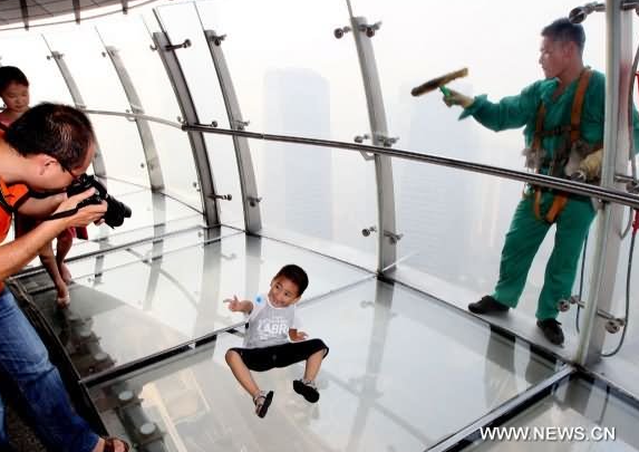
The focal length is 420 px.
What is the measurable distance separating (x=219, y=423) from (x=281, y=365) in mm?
377

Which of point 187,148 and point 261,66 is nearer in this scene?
point 261,66

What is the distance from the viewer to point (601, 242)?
80.0 inches

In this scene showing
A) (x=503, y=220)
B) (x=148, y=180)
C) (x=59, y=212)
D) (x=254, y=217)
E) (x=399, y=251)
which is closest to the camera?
(x=59, y=212)

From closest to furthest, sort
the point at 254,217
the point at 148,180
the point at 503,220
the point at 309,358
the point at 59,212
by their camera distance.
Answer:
1. the point at 59,212
2. the point at 309,358
3. the point at 503,220
4. the point at 254,217
5. the point at 148,180

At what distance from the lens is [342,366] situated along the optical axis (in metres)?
2.29

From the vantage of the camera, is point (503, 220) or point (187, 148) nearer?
point (503, 220)

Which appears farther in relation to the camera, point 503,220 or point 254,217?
point 254,217

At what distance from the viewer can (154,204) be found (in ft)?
17.1

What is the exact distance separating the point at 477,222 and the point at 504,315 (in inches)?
25.3

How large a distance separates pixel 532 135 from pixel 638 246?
0.74 metres

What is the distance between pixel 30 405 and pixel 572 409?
2.33 m

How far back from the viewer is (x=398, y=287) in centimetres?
311

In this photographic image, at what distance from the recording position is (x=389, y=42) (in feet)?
8.60

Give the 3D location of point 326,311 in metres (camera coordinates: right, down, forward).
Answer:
(0.04, 0.57, 2.82)

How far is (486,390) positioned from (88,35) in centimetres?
552

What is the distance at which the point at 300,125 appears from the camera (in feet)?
10.7

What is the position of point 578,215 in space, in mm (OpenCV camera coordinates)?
(1326, -52, 2177)

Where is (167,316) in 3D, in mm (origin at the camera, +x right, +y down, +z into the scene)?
(-1001, 595, 2787)

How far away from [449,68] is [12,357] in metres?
2.40

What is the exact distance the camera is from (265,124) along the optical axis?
11.3 ft

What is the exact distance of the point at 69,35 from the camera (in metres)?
5.19

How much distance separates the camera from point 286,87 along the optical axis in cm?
364
